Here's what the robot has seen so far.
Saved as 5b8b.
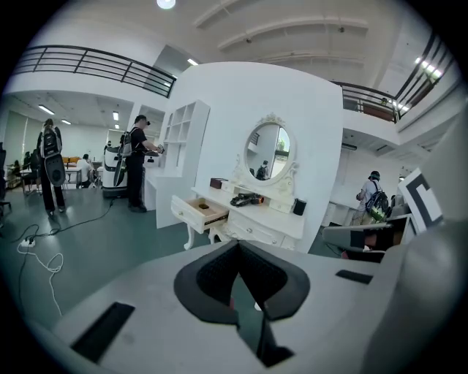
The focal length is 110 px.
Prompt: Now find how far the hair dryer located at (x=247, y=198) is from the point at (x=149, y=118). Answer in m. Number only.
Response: 4.042

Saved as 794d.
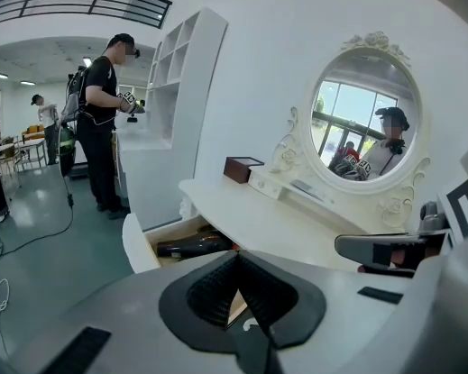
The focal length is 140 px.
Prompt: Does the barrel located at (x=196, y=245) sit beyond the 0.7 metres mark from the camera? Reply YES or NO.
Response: NO

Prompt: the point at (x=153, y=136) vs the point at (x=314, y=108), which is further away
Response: point at (x=153, y=136)

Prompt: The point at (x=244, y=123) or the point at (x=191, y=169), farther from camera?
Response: point at (x=191, y=169)

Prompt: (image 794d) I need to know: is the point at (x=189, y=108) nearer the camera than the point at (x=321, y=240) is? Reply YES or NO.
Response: NO

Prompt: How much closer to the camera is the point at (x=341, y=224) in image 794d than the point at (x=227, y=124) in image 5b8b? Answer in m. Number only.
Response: 0.806

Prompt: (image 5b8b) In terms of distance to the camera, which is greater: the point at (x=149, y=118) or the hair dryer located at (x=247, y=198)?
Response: point at (x=149, y=118)

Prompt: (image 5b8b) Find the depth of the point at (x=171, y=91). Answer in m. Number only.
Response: 2.456

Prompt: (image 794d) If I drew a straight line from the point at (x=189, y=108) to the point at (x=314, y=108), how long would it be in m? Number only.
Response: 0.829

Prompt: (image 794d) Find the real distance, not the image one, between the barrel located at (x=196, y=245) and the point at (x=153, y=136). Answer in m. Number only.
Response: 1.234

